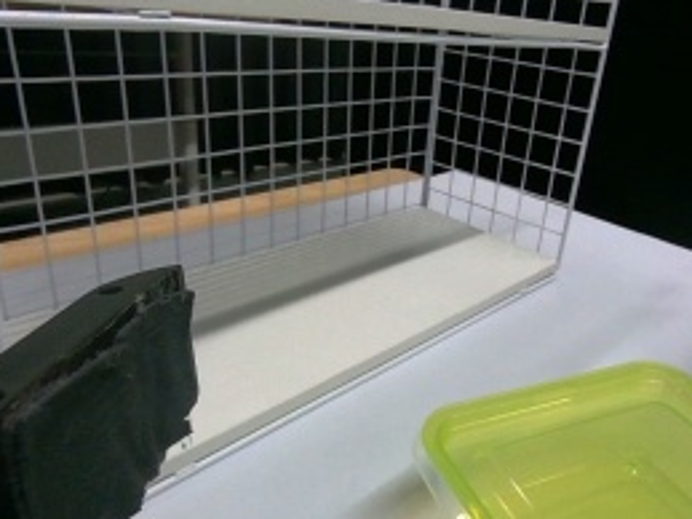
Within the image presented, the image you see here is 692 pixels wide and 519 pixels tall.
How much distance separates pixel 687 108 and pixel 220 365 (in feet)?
1.928

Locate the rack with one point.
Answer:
(263, 151)

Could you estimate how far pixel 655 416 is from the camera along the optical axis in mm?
268

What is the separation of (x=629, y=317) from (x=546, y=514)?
0.753 ft

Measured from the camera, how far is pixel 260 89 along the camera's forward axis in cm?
56.6

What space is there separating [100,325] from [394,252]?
1.318 ft

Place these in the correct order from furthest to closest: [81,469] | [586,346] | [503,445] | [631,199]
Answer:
[631,199]
[586,346]
[503,445]
[81,469]

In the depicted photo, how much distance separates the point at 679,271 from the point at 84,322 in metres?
0.549

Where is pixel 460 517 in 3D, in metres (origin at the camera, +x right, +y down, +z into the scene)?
(0.040, 0.090, 0.196)

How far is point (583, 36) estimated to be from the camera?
37.8 centimetres

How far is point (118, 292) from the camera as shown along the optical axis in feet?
0.272

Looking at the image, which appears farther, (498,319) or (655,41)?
(655,41)

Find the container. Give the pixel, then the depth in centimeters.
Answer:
[637,474], 26.1 centimeters

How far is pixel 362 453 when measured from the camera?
0.287 metres

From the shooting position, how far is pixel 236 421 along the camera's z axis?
0.930ft

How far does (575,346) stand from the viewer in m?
0.381

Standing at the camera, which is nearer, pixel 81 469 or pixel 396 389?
pixel 81 469

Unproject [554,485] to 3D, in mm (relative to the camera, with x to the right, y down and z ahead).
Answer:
(98, 106, 260)

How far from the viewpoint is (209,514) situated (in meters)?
0.252
